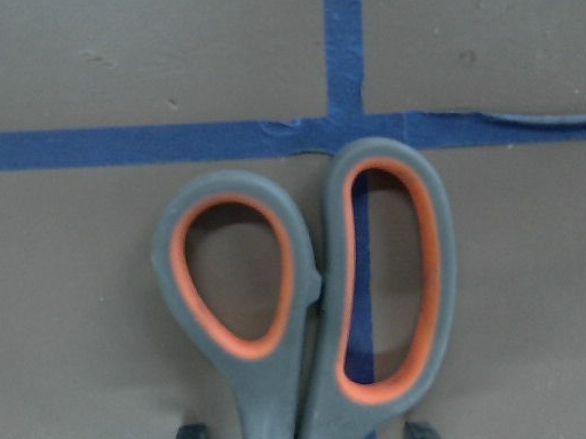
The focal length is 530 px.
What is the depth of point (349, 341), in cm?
14.8
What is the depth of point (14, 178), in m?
0.139
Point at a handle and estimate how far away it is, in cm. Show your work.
Pixel: (345, 408)
Edges: (320, 332), (446, 345)
Apparent size = √((446 - 320)² + (345 - 332)²) = 127 px
True size ≈ 3.6 cm
Depth = focal length × true size / apparent size = 530 × 3.6 / 127 = 15.0 cm
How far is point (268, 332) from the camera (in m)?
0.147
